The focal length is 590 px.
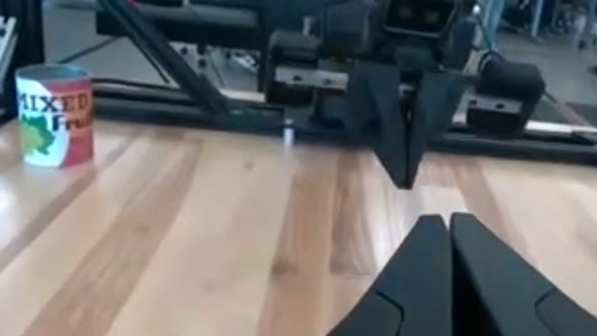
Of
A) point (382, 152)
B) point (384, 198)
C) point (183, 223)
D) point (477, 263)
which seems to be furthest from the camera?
point (384, 198)

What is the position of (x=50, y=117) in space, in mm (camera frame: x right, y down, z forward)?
(-234, -49, 594)

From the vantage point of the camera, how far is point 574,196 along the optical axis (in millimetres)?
619

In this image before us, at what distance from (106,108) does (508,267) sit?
735 mm

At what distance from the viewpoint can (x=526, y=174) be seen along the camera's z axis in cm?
66.9

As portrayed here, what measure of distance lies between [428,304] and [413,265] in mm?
12

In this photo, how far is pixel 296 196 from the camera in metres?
0.58

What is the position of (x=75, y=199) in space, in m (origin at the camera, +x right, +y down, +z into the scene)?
(-0.195, 0.028, 0.554)

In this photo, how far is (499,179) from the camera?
0.65 metres

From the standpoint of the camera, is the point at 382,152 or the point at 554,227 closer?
the point at 382,152

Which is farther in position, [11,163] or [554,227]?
[11,163]

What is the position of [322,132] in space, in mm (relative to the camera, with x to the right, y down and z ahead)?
(32, -45, 733)

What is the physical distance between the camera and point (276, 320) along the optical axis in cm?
39.7

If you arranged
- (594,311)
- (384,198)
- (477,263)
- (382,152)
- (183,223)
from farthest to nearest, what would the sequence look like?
(384,198), (183,223), (594,311), (382,152), (477,263)

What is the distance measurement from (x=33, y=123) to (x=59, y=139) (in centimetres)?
2.7

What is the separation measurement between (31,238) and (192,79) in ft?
1.02

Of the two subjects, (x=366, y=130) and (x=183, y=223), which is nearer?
(x=366, y=130)

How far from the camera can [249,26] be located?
121.6 centimetres

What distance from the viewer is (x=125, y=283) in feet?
1.42

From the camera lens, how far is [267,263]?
465mm

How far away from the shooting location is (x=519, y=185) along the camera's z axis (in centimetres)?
63.8

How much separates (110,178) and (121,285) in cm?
19.7

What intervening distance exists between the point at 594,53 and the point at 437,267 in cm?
464.2
